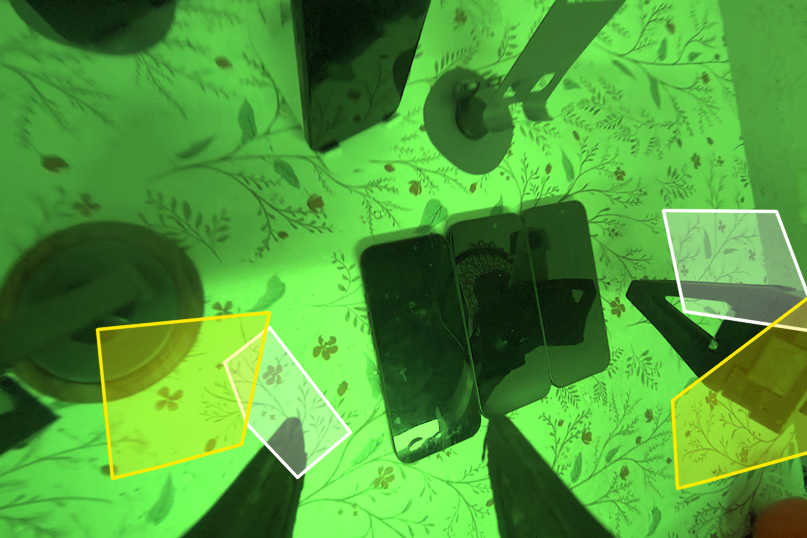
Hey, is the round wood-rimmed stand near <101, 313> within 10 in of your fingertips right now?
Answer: yes
